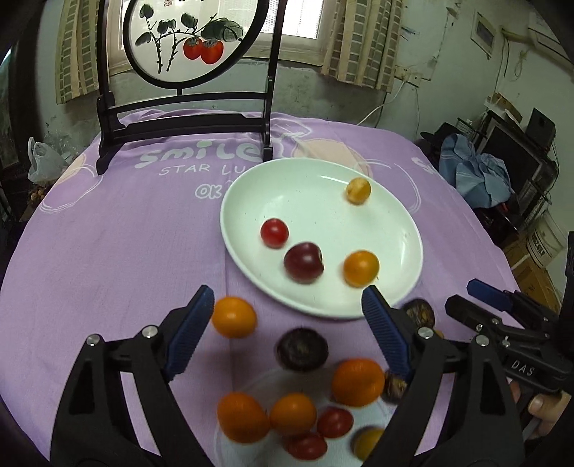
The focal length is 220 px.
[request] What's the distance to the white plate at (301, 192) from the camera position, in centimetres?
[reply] 32.1 centimetres
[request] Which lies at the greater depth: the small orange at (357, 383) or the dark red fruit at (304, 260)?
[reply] The dark red fruit
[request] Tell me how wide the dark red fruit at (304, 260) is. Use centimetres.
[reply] 3.7 centimetres
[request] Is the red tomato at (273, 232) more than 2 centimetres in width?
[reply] Yep
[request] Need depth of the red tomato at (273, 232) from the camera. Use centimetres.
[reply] 23.0 centimetres
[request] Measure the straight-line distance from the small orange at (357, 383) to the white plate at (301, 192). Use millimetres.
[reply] 257 millimetres
